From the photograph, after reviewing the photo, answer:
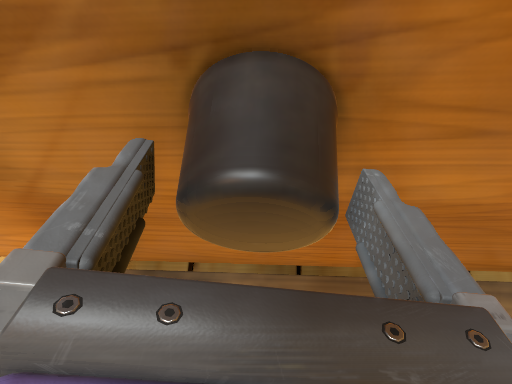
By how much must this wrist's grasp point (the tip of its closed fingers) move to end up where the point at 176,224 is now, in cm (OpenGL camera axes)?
(-7.4, -3.5, -14.3)

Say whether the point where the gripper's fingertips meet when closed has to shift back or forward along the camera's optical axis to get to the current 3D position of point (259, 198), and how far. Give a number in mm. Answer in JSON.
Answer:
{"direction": "back", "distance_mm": 41}

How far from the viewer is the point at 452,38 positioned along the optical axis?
12.7 centimetres

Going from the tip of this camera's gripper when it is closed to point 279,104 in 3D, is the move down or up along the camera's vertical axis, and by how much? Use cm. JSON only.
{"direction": "up", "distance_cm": 2.8}

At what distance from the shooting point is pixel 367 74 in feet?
0.473

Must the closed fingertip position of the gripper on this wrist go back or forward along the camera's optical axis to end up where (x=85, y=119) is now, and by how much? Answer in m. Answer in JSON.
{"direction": "forward", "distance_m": 0.027}

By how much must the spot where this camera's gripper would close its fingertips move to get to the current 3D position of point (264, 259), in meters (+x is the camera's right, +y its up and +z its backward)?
(0.009, -0.082, -0.213)

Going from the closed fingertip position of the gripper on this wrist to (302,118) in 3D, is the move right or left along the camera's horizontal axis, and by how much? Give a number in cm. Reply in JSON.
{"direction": "right", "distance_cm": 1.8}

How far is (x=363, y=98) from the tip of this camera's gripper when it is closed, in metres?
0.065

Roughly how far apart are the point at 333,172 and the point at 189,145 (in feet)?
0.195

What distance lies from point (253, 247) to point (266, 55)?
0.282 feet

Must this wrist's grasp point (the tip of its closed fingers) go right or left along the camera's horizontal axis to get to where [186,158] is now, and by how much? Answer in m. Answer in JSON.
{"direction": "left", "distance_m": 0.028}

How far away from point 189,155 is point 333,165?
5.8cm

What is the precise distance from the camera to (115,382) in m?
0.049

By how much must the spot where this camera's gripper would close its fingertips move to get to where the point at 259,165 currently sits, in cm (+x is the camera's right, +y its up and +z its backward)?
(0.1, 0.4, 4.4)

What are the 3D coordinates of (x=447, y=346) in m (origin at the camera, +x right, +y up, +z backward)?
(0.037, -0.030, -0.062)

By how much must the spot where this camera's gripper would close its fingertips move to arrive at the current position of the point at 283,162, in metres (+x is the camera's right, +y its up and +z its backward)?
(0.009, 0.005, 0.042)

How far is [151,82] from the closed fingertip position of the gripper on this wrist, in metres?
0.069

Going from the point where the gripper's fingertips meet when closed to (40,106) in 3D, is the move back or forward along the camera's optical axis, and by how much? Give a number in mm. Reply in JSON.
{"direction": "forward", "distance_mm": 20}

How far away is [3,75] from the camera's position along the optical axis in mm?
157
